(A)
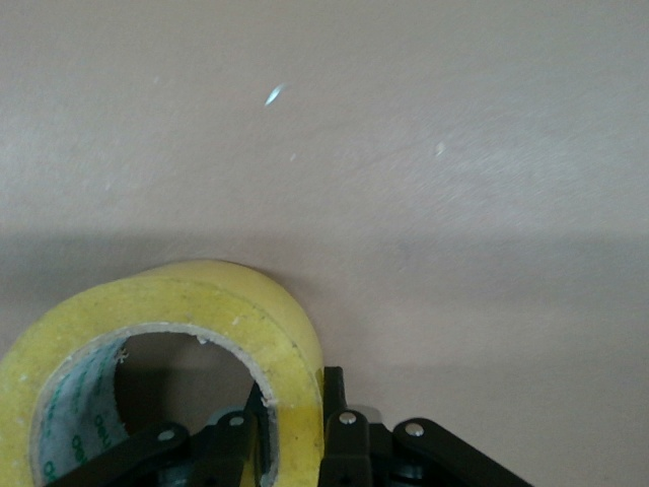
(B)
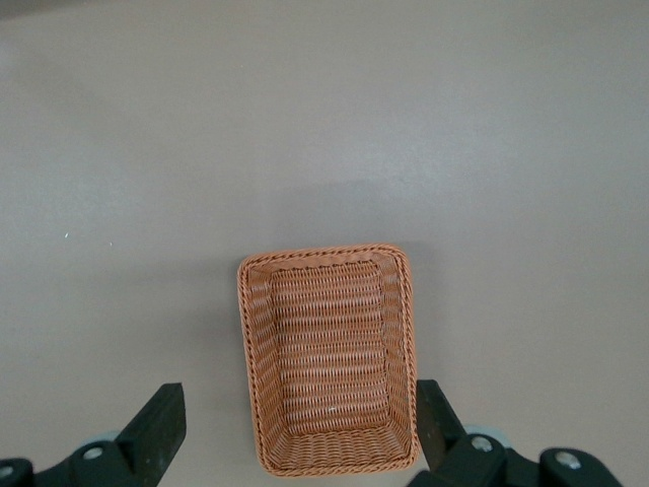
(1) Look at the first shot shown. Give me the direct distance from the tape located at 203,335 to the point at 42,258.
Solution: Looks like 94 mm.
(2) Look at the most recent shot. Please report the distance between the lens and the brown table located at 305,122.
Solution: That's 589 mm.
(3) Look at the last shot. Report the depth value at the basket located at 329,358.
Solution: Depth: 618 mm.
